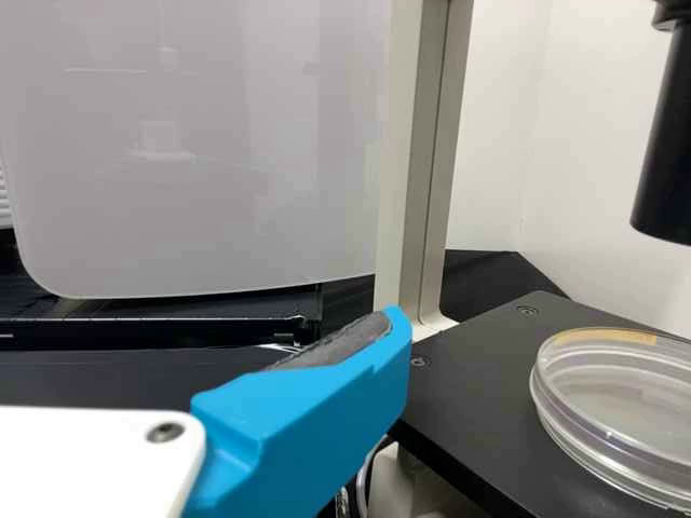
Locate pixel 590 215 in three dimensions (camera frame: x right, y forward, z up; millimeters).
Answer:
(365, 729, 64)

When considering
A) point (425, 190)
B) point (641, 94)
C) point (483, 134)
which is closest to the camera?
point (425, 190)

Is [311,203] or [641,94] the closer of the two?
[311,203]

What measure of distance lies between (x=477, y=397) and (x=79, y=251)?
0.255 metres

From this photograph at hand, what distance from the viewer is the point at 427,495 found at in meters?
0.248

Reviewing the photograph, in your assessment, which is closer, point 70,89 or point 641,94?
point 70,89

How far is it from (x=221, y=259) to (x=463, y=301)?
47.2cm

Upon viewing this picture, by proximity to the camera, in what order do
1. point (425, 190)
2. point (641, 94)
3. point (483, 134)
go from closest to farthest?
1. point (425, 190)
2. point (641, 94)
3. point (483, 134)

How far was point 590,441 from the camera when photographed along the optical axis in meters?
0.165

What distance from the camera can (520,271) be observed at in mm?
854

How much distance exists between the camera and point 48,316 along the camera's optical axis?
0.320m

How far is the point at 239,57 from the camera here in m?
0.295

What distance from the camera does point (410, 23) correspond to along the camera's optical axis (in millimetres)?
235

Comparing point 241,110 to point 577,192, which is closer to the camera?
point 241,110

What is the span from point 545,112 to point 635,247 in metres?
0.294

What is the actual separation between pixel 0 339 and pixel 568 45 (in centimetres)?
80.3

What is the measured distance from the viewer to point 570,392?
0.694ft

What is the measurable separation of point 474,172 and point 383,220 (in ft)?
2.153

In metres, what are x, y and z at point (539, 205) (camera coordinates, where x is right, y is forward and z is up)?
(0.343, 0.864, 0.093)

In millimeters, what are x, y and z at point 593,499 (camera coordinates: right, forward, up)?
(79, 155, -76)

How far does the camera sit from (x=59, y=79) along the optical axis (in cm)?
27.4

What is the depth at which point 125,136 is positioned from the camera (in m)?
0.294

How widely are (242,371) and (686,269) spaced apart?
1.818ft
